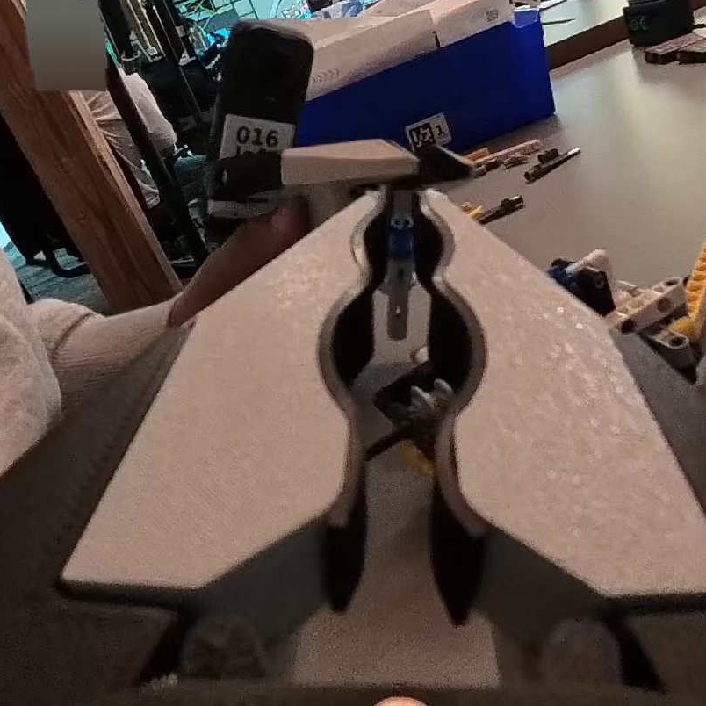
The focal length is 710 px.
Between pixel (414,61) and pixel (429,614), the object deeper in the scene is pixel (414,61).
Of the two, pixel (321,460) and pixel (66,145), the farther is pixel (66,145).
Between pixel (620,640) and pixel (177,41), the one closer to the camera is pixel (620,640).
